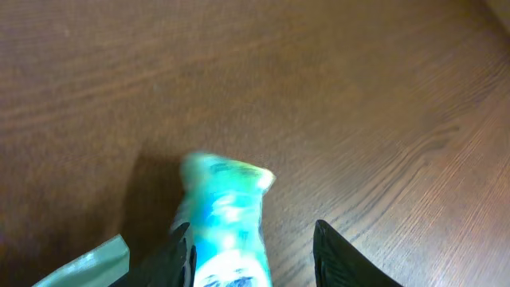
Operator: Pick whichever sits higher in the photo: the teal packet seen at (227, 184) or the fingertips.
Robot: In the photo, the teal packet seen at (227, 184) appears higher than the fingertips.
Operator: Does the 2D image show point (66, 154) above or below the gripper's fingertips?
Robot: Point (66, 154) appears above the gripper's fingertips in the 2D image.
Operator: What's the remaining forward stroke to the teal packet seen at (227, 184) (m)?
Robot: It's 0.044 metres.
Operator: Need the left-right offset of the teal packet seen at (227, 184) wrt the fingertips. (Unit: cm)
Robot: My estimate is 1.4 centimetres left.
